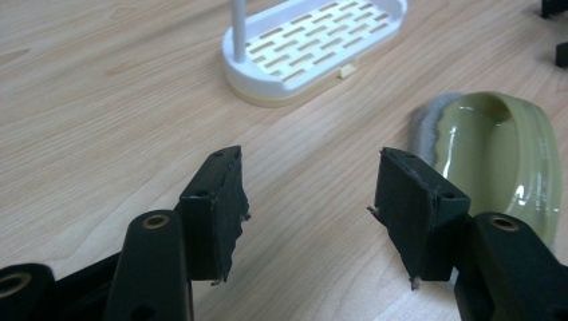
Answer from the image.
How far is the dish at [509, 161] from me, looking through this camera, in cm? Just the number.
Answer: 14.5
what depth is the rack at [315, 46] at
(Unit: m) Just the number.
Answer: 0.227
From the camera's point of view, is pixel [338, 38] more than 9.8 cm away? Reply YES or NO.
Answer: YES.
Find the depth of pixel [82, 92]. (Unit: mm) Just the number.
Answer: 202
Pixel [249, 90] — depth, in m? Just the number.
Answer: 0.197
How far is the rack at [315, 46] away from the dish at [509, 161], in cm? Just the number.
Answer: 15.1
